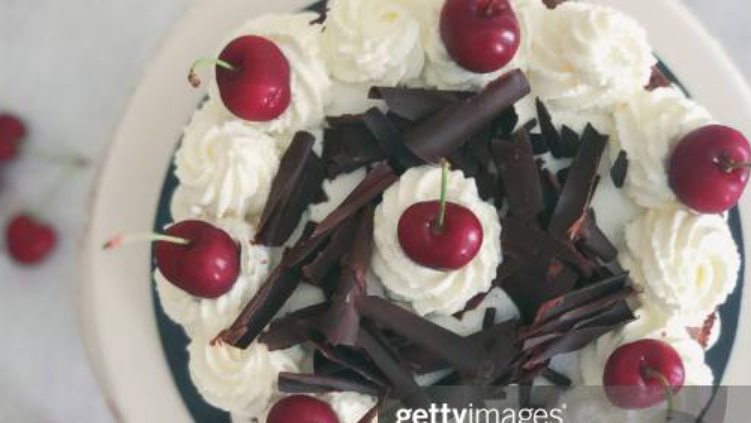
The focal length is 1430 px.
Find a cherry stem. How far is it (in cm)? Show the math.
Pixel: (141, 239)
Edge pixels: (104, 243), (189, 240)
Apparent size = sqrt((189 - 104)**2 + (243 - 240)**2) = 85 px
True size ~ 2.4 cm
Distance from the camera = focal length * true size / apparent size = 1430 * 2.4 / 85 = 40.4 cm
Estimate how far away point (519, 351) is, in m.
0.421
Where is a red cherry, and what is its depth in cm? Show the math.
Pixel: (252, 78)
Edge pixels: (225, 47), (282, 113)
Apparent size = sqrt((282 - 225)**2 + (113 - 47)**2) = 87 px
True size ~ 2.6 cm
Distance from the camera = focal length * true size / apparent size = 1430 * 2.6 / 87 = 42.7 cm
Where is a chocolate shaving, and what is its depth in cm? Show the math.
Pixel: (350, 285)
Edge pixels: (336, 344), (371, 206)
Apparent size = sqrt((371 - 336)**2 + (344 - 206)**2) = 142 px
True size ~ 4.2 cm
Distance from the camera = focal length * true size / apparent size = 1430 * 4.2 / 142 = 42.3 cm
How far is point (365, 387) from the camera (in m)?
0.427
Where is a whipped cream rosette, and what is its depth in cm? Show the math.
Pixel: (426, 278)
Edge pixels: (421, 167), (444, 312)
Apparent size = sqrt((444 - 421)**2 + (312 - 167)**2) = 147 px
True size ~ 4.3 cm
Distance from the camera = focal length * true size / apparent size = 1430 * 4.3 / 147 = 41.8 cm
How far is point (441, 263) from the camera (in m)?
0.404
